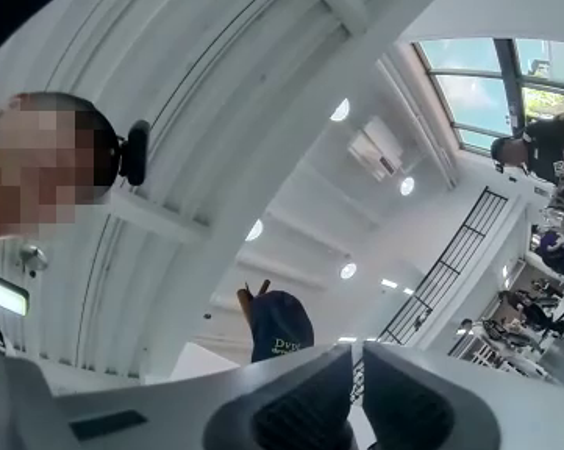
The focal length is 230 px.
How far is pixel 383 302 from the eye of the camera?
665.5cm

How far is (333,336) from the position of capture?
7.43m

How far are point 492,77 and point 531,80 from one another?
732 mm

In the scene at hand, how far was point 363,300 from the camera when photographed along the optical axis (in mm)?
7058

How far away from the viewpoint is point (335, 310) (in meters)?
7.55

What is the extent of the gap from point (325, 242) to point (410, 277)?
2.75 m

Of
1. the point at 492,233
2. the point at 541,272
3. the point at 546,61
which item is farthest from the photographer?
the point at 541,272

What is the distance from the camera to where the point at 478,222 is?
490.7cm

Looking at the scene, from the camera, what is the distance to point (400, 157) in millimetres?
5403

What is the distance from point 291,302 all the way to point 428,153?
6434 mm

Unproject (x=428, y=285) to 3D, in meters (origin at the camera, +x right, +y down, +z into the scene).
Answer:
(4.026, 1.736, 5.613)

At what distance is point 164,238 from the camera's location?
6.156 feet

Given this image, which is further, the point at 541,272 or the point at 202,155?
the point at 541,272

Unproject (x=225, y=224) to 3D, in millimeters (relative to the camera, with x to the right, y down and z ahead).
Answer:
(-407, -6, 1762)

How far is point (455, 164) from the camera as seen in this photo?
5474mm

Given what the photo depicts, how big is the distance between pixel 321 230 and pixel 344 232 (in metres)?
0.82

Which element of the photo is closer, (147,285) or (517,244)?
(147,285)
